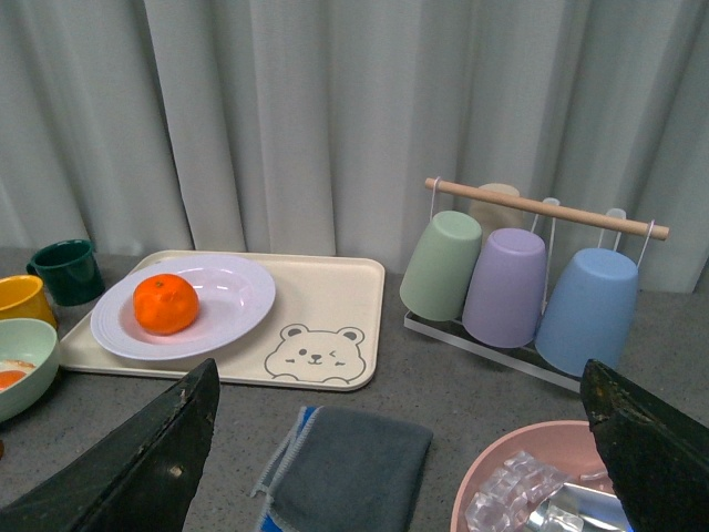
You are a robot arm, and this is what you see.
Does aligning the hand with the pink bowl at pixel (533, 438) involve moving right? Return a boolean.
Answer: true
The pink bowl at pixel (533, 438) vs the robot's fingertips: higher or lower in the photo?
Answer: lower
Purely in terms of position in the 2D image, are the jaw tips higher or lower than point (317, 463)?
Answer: higher
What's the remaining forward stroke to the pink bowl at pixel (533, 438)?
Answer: approx. 0.129 metres
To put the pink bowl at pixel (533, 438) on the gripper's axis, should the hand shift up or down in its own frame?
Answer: down
